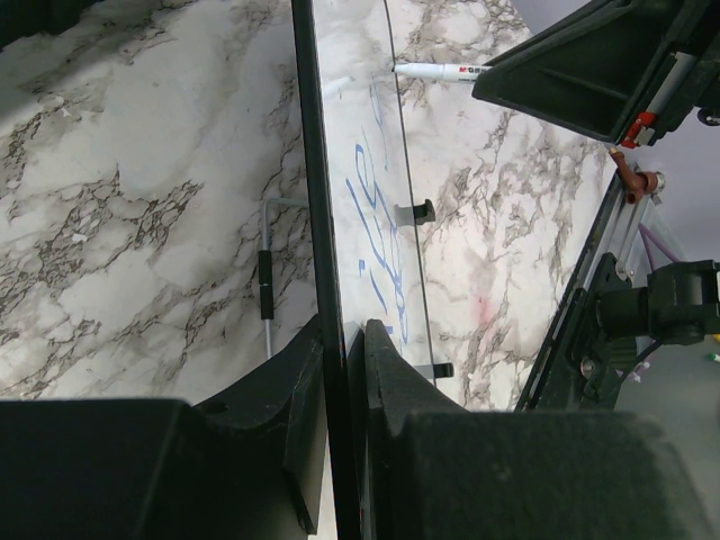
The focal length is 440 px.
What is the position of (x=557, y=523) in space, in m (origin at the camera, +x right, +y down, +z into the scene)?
(0.013, 0.017, 0.029)

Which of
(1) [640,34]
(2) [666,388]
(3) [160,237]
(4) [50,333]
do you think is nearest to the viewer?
(1) [640,34]

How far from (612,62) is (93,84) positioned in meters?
0.325

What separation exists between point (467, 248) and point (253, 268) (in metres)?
0.244

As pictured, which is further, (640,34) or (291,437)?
(640,34)

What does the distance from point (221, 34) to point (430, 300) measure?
30.2 cm

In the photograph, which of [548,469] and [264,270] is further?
[264,270]

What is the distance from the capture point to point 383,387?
0.289ft

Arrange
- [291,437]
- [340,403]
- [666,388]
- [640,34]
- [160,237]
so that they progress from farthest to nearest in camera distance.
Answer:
[666,388]
[160,237]
[640,34]
[340,403]
[291,437]

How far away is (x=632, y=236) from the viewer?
2.269 ft

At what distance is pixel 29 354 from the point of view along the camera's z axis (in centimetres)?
25.6

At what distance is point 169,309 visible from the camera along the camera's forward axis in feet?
0.992

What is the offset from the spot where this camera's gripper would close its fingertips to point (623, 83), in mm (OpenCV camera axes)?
(141, -118, 76)

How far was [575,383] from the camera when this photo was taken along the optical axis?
0.538 metres

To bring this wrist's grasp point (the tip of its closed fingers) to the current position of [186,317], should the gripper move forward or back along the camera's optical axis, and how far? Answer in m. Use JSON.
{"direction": "forward", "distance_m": 0.158}

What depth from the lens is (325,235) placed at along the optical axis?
12.1 centimetres

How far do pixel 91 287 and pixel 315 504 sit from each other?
239mm

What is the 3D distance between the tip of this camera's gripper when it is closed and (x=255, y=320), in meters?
0.201

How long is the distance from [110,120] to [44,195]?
69 mm

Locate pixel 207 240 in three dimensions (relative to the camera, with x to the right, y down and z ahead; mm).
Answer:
(-115, -26, 326)

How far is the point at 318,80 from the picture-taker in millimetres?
128

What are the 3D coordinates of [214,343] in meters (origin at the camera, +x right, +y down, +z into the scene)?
(-0.106, 0.049, 0.315)

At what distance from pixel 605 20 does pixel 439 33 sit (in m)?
0.361

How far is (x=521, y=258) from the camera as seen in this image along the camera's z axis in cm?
53.2

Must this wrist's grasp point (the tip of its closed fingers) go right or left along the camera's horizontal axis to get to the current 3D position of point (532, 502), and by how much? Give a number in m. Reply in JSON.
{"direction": "right", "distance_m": 0.018}

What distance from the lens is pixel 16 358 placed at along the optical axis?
252 millimetres
